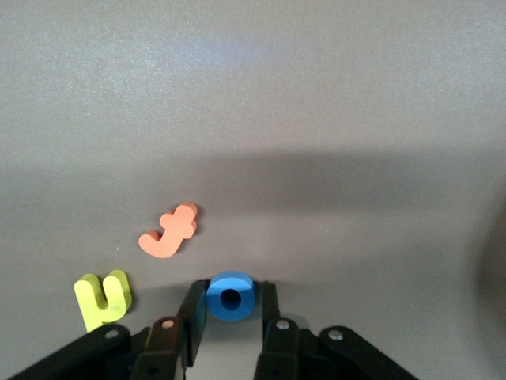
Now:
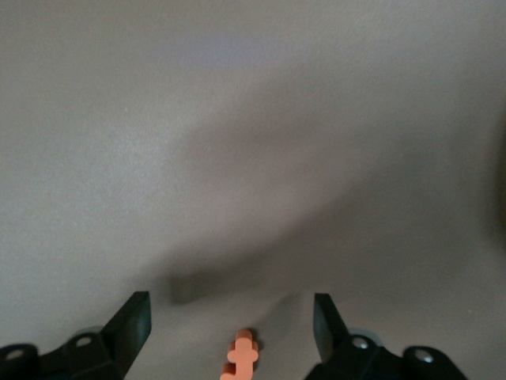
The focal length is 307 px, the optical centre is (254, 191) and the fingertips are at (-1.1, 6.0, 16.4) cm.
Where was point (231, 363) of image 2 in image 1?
[160, 230]
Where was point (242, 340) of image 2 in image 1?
[185, 208]
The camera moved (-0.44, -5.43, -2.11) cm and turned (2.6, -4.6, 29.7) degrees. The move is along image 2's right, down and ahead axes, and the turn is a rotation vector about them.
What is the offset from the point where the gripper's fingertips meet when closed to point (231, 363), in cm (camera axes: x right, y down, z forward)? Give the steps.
In image 1: (160, 230)
Lens distortion: small
Without the rotation = (160, 230) rotated by (-2.6, 4.6, -29.7) degrees = (219, 278)
Disparity in y = 278 − 363 = -85 px
Pixels from centre = 278 − 191 = 87 px
Depth = (focal length × move down − pixels from centre × move ahead) ÷ disparity = (307 × (-5.43) − 87 × (-2.11)) ÷ (-85) = (-1667.01 − (-183.57)) ÷ (-85) = -1483.44 ÷ (-85) = 17.5 cm
Right of the camera = (x − centre x) × depth ÷ focal length = (231 − 254) × 17.5 ÷ 307 = -1.3 cm
Down from the camera = (y − centre y) × depth ÷ focal length = (363 − 191) × 17.5 ÷ 307 = 9.8 cm
From the fingertips = (right, down, depth) − fingertips = (-1.3, 9.8, 17.5) − (-1.1, 6.0, 16.4) = (-0.2, 3.8, 1.1) cm
Between the fingers? no
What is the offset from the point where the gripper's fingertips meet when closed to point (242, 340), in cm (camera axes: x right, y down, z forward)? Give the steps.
In image 1: (185, 208)
Lens distortion: small
Without the rotation = (185, 208) rotated by (-2.6, 4.6, -29.7) degrees = (230, 247)
Disparity in y = 247 − 340 = -93 px
Pixels from centre = 247 − 191 = 56 px
Depth = (focal length × move down − pixels from centre × move ahead) ÷ disparity = (307 × (-5.43) − 56 × (-2.11)) ÷ (-93) = (-1667.01 − (-118.16)) ÷ (-93) = -1548.85 ÷ (-93) = 16.7 cm
Right of the camera = (x − centre x) × depth ÷ focal length = (242 − 254) × 16.7 ÷ 307 = -0.7 cm
Down from the camera = (y − centre y) × depth ÷ focal length = (340 − 191) × 16.7 ÷ 307 = 8.1 cm
From the fingertips = (right, down, depth) − fingertips = (-0.7, 8.1, 16.7) − (-1.1, 6.0, 16.4) = (0.4, 2.1, 0.3) cm
Between the fingers? no
